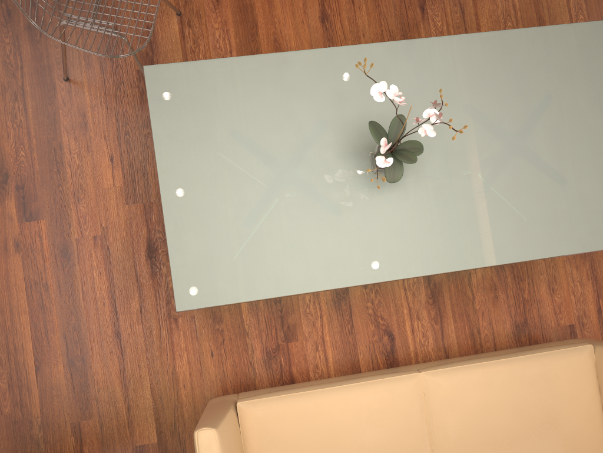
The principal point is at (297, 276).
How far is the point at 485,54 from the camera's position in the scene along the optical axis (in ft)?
6.83

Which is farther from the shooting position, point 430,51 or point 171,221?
point 430,51

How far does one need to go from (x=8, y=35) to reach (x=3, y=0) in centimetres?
17

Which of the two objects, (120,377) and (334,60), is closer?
(334,60)

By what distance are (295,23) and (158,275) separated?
142 centimetres

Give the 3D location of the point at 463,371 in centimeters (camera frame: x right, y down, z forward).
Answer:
(68, 39, 214)

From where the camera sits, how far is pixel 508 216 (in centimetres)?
204

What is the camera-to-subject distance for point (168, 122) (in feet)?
6.39

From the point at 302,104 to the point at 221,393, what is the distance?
135cm

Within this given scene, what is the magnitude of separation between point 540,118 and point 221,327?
5.40 ft

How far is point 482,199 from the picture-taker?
2.04 metres

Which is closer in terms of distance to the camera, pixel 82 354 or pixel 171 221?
pixel 171 221

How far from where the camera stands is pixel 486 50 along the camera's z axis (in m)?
2.08

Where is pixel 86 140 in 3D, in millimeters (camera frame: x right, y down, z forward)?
(-1003, -651, 2472)

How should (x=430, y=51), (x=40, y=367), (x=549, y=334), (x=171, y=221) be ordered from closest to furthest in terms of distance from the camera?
(x=171, y=221)
(x=430, y=51)
(x=40, y=367)
(x=549, y=334)

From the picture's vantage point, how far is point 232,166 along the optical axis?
77.2 inches

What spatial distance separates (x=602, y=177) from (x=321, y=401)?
4.73 ft

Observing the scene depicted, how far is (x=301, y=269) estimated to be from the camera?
1.96 meters

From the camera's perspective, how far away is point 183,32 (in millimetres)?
2547

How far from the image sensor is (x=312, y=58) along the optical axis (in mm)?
2017

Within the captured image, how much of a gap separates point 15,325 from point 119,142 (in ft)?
3.22

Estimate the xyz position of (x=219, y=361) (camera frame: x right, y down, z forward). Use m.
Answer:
(-0.37, 0.40, 2.46)

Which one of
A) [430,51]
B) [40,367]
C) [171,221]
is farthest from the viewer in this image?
[40,367]
